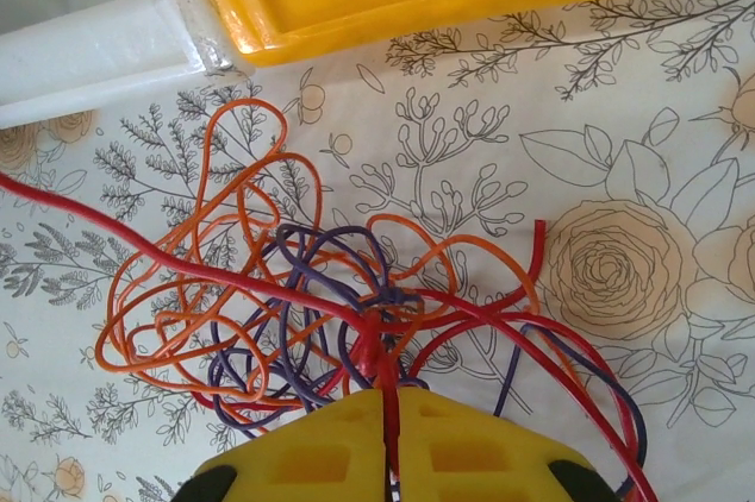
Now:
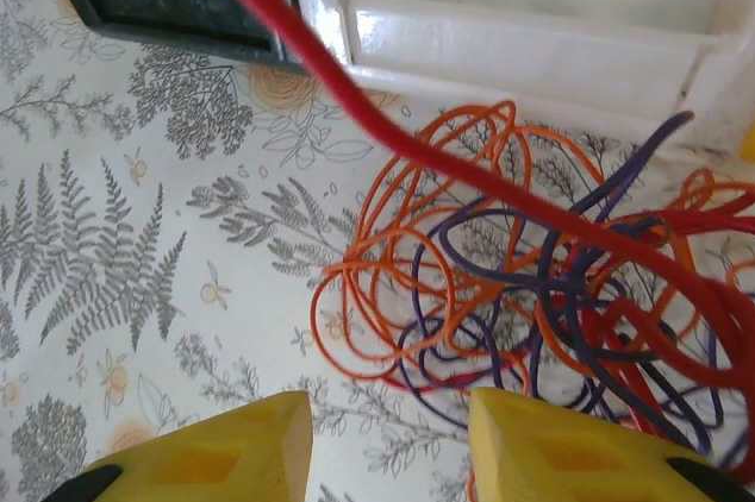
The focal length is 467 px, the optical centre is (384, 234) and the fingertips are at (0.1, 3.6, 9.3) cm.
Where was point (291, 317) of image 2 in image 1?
[73, 340]
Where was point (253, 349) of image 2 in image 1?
[56, 382]
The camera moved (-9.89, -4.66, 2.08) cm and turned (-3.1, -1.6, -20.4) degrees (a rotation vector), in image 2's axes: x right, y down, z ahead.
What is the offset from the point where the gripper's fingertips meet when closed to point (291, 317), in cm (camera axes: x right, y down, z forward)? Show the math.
Same point in image 1: (73, 340)
Lens distortion: small
With the camera's turn undone = (73, 340) rotated by (3.1, 1.6, 20.4) degrees = (80, 203)
Shift in x = 80 - 291 = -211 px
Pixels from centre = 80 - 384 = -304 px
Depth = (focal length × move right - pixels from centre × move ahead) / shift = (467 × (-9.89) - (-304) × 2.08) / (-211) = (-4618.63 - (-632.32)) / (-211) = -3986.31 / (-211) = 18.9 cm
Right of the camera = (x - centre x) × depth / focal length = (291 - 384) × 18.9 / 467 = -3.8 cm
Down from the camera = (y - centre y) × depth / focal length = (317 - 234) × 18.9 / 467 = 3.4 cm
Offset = (right, down, depth) - fingertips = (-3.8, 3.4, 18.9) - (0.1, 3.6, 9.3) = (-3.9, -0.2, 9.6) cm
Between the fingers? no
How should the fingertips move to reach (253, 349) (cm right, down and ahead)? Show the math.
Same point in image 1: (56, 382)
Lens distortion: small
With the camera's turn undone = (56, 382) rotated by (3.1, 1.6, 20.4) degrees = (52, 236)
Shift in x = 52 - 253 = -201 px
Pixels from centre = 52 - 384 = -332 px
Depth = (focal length × move right - pixels from centre × move ahead) / shift = (467 × (-9.89) - (-332) × 2.08) / (-201) = (-4618.63 - (-690.56)) / (-201) = -3928.07 / (-201) = 19.5 cm
Right of the camera = (x - centre x) × depth / focal length = (253 - 384) × 19.5 / 467 = -5.5 cm
Down from the camera = (y - centre y) × depth / focal length = (349 - 234) × 19.5 / 467 = 4.8 cm
Offset = (right, down, depth) - fingertips = (-5.5, 4.8, 19.5) - (0.1, 3.6, 9.3) = (-5.6, 1.2, 10.2) cm
Between the fingers? no
